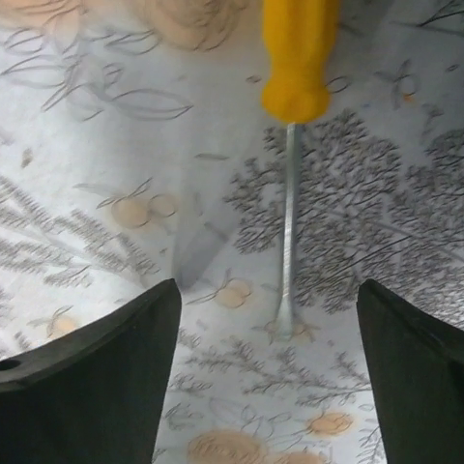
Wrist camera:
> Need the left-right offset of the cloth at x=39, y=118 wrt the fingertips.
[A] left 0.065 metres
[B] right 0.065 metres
A
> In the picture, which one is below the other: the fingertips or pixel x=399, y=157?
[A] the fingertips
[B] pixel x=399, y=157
A
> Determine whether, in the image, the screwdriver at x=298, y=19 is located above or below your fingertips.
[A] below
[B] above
B
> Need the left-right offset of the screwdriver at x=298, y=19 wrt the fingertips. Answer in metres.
Right 0.007 metres.
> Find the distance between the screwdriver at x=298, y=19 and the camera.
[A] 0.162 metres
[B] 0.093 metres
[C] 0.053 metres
B
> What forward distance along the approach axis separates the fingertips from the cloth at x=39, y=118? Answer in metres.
0.020 metres.
